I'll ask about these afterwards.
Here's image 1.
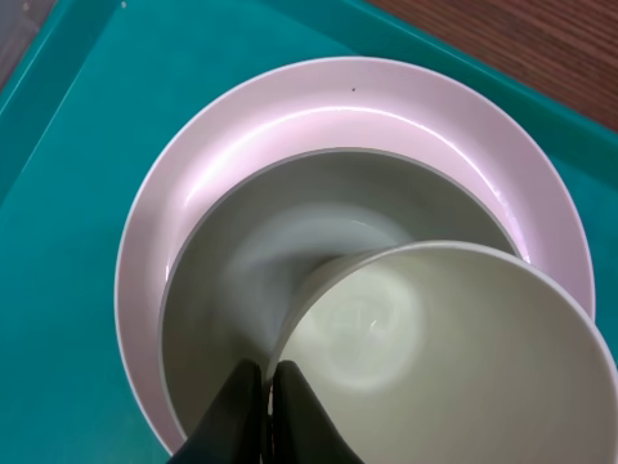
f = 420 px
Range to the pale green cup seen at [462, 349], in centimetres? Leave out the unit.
13.1
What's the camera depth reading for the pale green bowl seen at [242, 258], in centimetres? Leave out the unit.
15.6
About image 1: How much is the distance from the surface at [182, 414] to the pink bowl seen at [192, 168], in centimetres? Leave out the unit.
9.3
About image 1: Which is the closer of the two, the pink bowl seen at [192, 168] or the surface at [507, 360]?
surface at [507, 360]
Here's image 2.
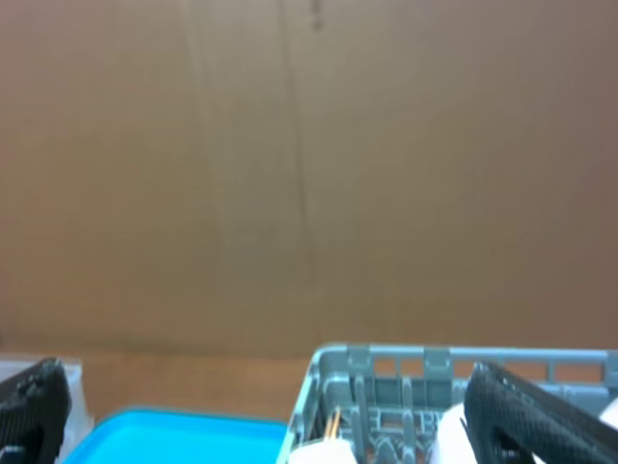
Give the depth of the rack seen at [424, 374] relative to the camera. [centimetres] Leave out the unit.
53.5
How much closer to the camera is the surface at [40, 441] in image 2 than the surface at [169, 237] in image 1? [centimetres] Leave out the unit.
8.8
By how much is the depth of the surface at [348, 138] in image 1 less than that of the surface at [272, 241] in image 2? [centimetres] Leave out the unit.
49.7
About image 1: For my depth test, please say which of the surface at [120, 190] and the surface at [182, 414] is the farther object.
surface at [120, 190]
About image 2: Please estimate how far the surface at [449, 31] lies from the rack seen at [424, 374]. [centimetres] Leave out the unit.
43.6
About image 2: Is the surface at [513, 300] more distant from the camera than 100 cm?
no
